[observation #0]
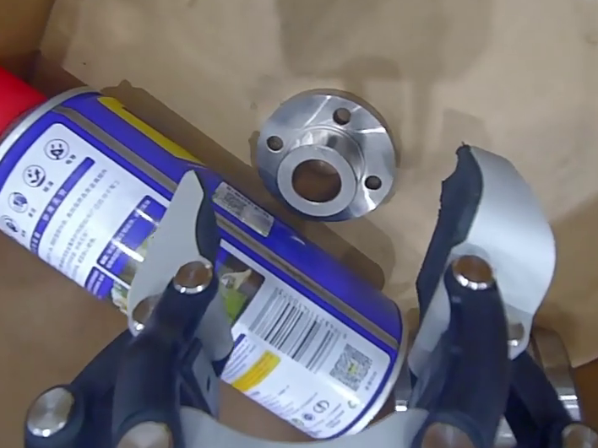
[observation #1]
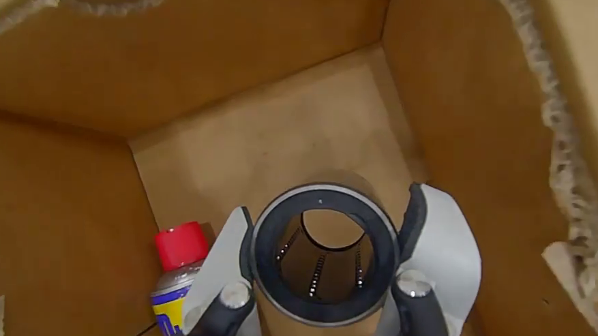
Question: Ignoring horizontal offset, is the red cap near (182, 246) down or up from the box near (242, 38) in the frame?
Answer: Down

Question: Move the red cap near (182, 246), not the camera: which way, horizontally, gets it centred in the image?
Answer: Right

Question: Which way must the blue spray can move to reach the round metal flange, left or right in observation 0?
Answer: Right

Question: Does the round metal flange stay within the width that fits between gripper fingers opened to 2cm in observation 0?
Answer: Nope

